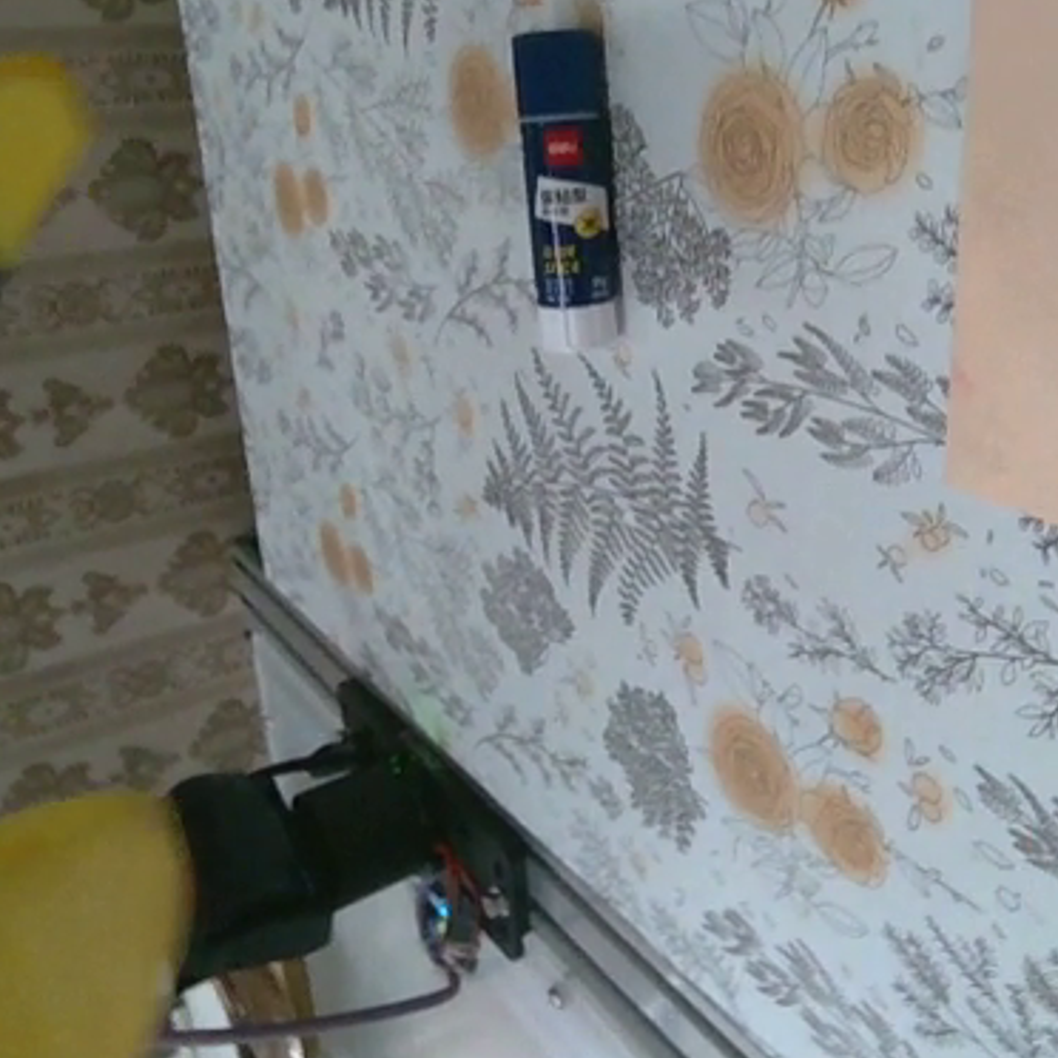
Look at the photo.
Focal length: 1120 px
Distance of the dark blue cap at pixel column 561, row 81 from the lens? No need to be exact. That's 13 in.
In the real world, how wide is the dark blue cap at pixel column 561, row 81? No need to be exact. Roughly 1 in.
